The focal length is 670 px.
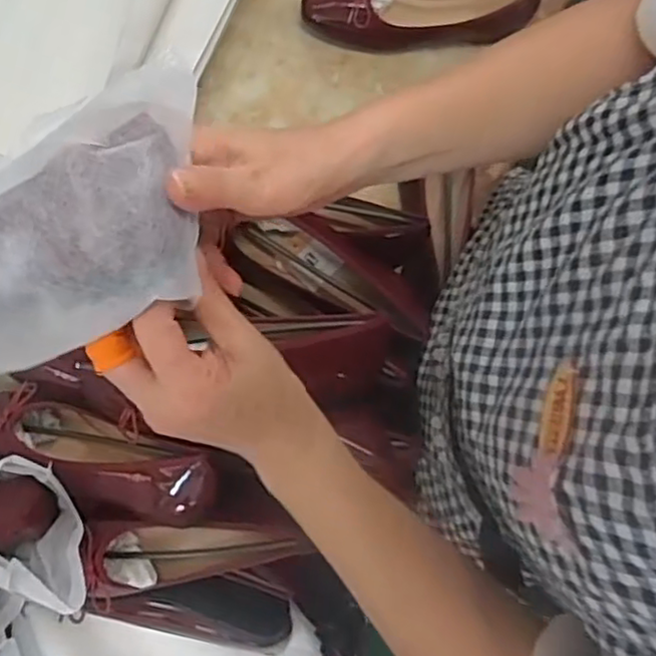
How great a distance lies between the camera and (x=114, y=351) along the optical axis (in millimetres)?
302

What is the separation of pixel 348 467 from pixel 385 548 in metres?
0.041

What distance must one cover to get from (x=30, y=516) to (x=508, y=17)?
70.3 cm

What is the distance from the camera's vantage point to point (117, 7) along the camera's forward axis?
701 mm

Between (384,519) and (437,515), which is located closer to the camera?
(384,519)

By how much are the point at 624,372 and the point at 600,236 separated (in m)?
0.068

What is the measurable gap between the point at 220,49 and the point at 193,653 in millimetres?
633

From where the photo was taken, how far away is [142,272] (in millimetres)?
277

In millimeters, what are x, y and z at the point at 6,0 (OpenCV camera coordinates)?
(-350, -359, 640)

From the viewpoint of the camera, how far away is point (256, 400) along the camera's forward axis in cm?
33.3

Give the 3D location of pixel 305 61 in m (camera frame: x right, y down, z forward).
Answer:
(-0.029, -0.308, 0.753)

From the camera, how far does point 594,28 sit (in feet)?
1.300

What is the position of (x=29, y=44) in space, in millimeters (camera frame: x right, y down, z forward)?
(-330, -315, 663)

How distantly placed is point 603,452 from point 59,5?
0.690 metres

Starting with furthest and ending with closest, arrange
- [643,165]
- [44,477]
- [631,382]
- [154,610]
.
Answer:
[154,610] > [44,477] > [643,165] > [631,382]

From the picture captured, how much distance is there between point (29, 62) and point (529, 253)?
578 millimetres

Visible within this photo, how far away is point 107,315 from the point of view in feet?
0.931

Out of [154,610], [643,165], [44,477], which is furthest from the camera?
[154,610]

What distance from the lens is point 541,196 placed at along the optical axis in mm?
382

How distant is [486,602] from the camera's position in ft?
1.275

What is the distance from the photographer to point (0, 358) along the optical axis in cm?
29.5

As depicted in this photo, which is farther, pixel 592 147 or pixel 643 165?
pixel 592 147

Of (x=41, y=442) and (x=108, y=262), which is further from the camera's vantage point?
(x=41, y=442)
